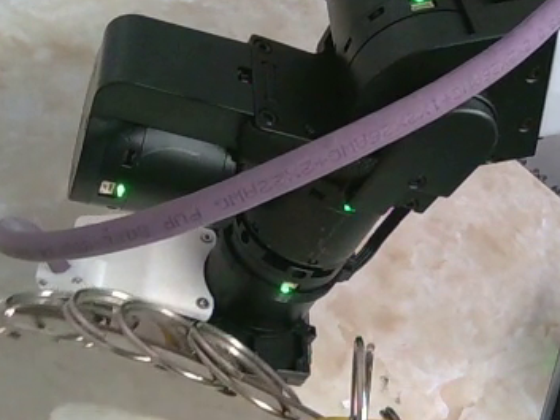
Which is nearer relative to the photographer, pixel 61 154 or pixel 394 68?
pixel 394 68

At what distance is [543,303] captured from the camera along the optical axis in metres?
0.57

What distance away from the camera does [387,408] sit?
0.43m

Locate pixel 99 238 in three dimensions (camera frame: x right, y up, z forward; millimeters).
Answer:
(-51, -8, 186)

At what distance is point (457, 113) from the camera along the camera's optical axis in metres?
0.18

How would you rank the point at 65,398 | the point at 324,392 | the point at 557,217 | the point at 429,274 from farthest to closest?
the point at 557,217 → the point at 429,274 → the point at 324,392 → the point at 65,398

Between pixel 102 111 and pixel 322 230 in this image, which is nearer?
pixel 102 111

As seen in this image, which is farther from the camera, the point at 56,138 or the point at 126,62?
the point at 56,138

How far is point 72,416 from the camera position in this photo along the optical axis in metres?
0.35

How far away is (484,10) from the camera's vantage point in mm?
183

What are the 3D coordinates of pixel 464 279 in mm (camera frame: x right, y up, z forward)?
(167, -63, 550)

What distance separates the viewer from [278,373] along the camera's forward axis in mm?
304

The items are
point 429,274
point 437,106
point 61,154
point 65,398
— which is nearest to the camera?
point 437,106

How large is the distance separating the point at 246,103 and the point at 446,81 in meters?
0.07

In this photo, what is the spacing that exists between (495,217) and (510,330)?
140 mm

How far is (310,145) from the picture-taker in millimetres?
176

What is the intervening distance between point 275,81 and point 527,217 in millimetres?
511

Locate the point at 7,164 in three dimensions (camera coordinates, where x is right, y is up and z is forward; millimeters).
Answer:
(-178, 30, 432)

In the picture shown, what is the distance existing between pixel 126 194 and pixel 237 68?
0.193ft

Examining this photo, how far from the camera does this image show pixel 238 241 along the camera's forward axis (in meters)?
0.28

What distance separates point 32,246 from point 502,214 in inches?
20.97

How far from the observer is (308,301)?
0.29 metres
